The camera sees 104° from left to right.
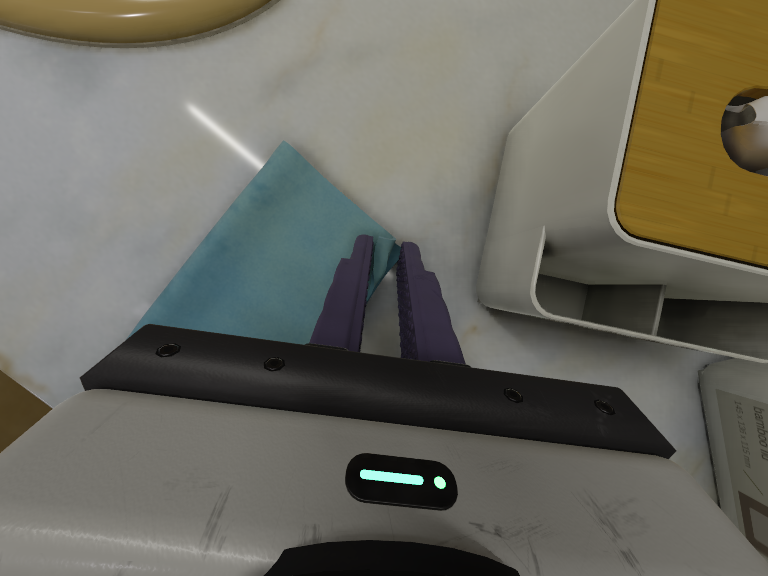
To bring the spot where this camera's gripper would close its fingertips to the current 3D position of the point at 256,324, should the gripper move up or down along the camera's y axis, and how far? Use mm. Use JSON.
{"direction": "down", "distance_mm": 48}

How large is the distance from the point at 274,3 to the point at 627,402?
0.300 meters

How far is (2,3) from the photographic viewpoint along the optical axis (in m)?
0.188

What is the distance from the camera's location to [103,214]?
0.206 metres

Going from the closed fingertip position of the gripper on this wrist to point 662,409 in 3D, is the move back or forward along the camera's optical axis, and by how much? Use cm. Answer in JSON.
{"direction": "forward", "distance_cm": 2.8}

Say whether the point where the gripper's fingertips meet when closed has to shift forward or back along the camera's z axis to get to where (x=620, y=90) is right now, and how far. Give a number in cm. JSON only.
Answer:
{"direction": "back", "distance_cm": 9.1}

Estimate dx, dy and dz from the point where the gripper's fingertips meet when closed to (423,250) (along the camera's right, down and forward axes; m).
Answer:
(0.028, -0.005, 0.014)

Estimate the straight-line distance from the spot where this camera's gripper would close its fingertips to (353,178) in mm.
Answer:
61

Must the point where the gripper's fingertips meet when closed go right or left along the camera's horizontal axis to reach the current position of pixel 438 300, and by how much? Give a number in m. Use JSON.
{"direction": "right", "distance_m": 0.023}

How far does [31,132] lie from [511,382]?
0.323m

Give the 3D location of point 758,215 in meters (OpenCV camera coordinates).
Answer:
(0.141, -0.027, 0.114)

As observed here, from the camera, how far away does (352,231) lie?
21.2 cm

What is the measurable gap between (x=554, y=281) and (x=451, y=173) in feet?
0.363

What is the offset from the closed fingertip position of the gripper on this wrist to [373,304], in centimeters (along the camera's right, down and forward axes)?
(-0.9, 3.5, 1.2)

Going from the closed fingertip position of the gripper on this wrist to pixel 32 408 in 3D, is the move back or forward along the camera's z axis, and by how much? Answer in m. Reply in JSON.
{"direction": "forward", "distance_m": 0.744}

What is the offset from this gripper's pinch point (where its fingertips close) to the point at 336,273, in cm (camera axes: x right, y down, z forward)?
(-2.3, 1.6, -6.5)

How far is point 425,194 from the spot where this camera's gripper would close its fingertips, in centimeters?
5.6

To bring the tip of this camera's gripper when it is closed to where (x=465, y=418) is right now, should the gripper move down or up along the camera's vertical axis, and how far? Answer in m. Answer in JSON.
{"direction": "down", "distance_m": 0.051}

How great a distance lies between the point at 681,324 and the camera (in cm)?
21.2

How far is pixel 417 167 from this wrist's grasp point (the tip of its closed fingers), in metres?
0.071
